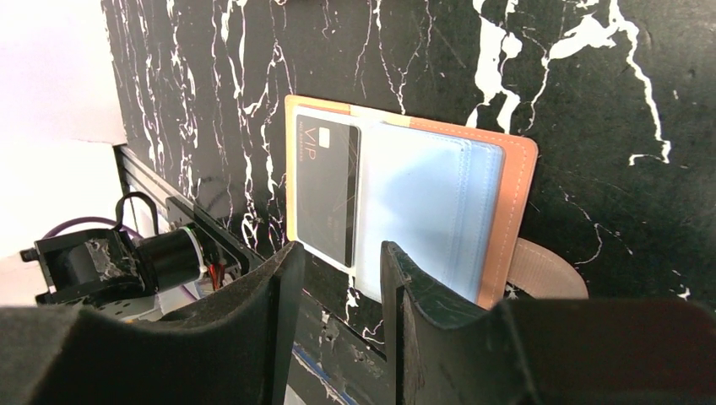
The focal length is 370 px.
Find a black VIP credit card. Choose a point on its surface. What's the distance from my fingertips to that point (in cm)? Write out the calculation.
Where the fingertips would meet: pixel (339, 249), depth ≈ 14.9 cm
Black VIP credit card: pixel (327, 139), depth ≈ 21.0 cm
Forward = object depth - fingertip depth = 21.0 - 14.9 = 6.1 cm
Right of the fingertips ≈ -1.0 cm
Down from the fingertips ≈ -5.6 cm
Straight-line distance = √(forward² + right² + down²) = √(6.1² + (-1.0)² + (-5.6)²) = 8.3 cm
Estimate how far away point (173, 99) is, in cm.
38.8
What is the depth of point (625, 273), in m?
0.127
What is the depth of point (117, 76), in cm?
52.0
